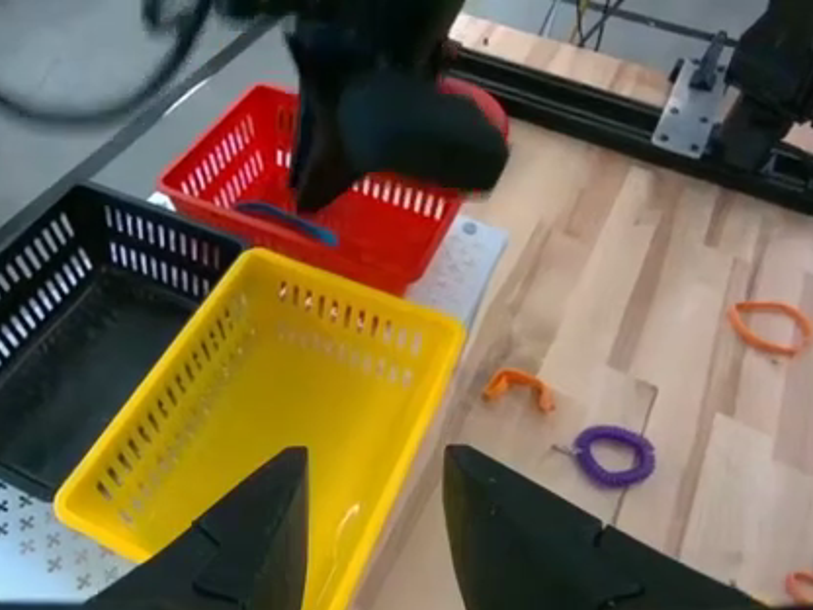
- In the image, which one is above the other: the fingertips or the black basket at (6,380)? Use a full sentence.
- In the image, the black basket at (6,380) is above the fingertips.
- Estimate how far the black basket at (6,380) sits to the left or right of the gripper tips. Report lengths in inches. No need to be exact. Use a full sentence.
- In the left-right direction, the black basket at (6,380) is displaced from the claw by 7 inches to the left.
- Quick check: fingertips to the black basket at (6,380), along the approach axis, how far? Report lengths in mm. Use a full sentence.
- The approach-axis offset between the TCP and the black basket at (6,380) is 204 millimetres.
